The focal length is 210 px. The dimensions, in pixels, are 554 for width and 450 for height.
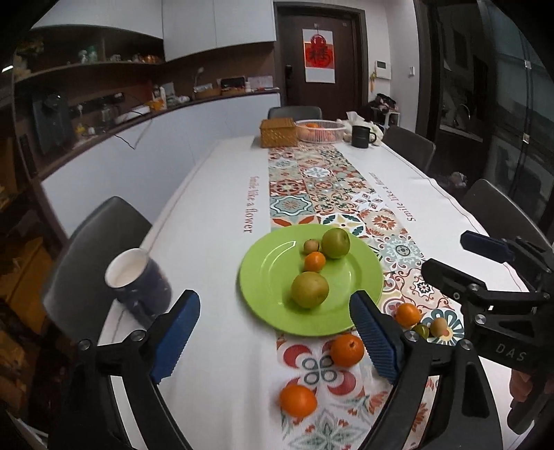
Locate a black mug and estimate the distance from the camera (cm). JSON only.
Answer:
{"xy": [360, 137], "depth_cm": 83.4}

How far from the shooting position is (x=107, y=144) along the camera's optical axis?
749mm

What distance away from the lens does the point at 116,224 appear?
16.36 inches

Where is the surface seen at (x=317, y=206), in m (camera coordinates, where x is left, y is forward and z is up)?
(-0.102, 0.494, 0.068)

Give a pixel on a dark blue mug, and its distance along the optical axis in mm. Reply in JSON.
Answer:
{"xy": [137, 277], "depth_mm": 238}

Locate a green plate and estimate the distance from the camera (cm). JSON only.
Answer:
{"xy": [270, 277], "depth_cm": 33.2}

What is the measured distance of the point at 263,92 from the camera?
1.627m

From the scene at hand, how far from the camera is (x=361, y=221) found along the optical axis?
44.0cm

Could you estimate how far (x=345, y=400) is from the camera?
183 mm

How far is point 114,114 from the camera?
1023 millimetres

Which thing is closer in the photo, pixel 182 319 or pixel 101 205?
pixel 182 319

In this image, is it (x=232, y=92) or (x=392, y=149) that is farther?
(x=232, y=92)

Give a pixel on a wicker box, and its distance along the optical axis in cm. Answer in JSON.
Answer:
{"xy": [278, 132], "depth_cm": 84.5}

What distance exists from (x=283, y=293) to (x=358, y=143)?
832mm

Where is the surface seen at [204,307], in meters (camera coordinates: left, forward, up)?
(0.108, 0.302, -0.110)

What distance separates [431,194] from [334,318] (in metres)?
0.553

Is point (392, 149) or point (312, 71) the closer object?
point (392, 149)

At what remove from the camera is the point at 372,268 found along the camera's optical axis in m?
0.313

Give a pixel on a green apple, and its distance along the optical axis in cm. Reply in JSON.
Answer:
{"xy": [335, 243], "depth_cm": 32.7}

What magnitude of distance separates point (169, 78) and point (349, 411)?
2.643 meters

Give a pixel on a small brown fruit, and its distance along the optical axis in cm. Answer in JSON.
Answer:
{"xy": [311, 246], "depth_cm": 35.6}

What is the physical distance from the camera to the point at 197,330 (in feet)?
0.883

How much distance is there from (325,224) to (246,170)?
410mm
